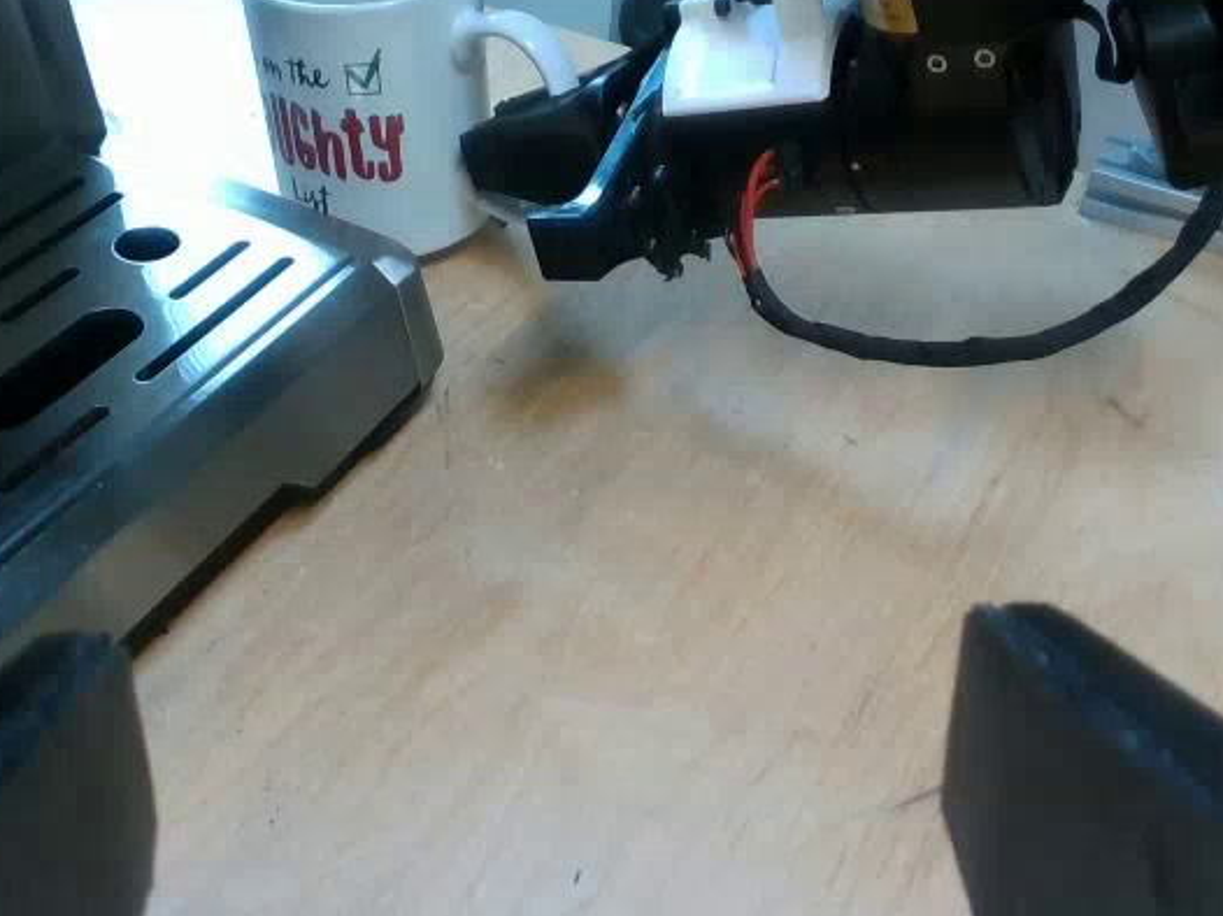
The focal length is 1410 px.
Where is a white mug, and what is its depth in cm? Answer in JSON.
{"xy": [370, 26], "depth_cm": 44.0}
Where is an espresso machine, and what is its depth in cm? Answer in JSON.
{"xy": [45, 375], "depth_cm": 37.2}
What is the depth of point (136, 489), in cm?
33.9
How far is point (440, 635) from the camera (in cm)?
37.6
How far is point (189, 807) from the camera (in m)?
0.332
